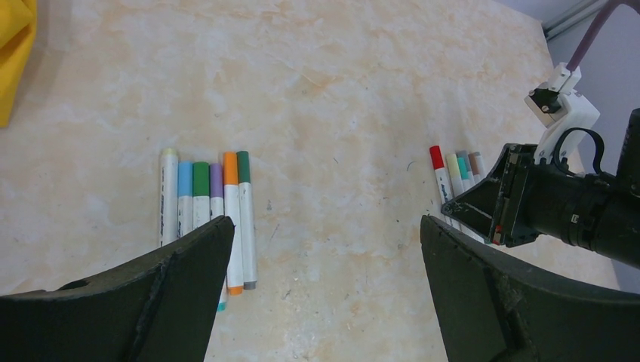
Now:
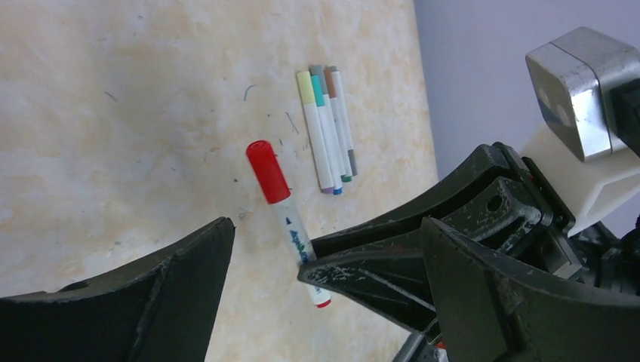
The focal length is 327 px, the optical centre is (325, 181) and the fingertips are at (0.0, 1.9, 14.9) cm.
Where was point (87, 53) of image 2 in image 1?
[327, 139]
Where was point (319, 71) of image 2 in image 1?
[464, 154]
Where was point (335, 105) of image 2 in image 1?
[478, 179]
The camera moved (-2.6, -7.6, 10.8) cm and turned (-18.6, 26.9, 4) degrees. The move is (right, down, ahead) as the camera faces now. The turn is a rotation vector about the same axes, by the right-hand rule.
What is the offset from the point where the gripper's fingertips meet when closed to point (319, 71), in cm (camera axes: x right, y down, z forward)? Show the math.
In image 1: (464, 154)
Lens distortion: small
With the camera's turn undone = (464, 154) rotated by (18.6, -26.9, -4) degrees = (300, 41)
Parallax in y = 41 - 71 = -30 px
Pixels from centre = 41 - 181 = -140 px
Depth = (focal length * move down - pixels from centre * move ahead) / parallax = (327 * (-7.6) - (-140) * 10.8) / (-30) = (-2485.2 - (-1512)) / (-30) = -973.2 / (-30) = 32.4 cm
Right of the camera = (x - centre x) * depth / focal length = (319 - 325) * 32.4 / 327 = -0.6 cm
Down from the camera = (y - centre y) * depth / focal length = (71 - 181) * 32.4 / 327 = -10.9 cm
Offset = (right, down, depth) - fingertips = (-0.6, -10.9, 32.4) - (0.0, 1.9, 14.9) = (-0.6, -12.8, 17.5) cm
Between the fingers? no
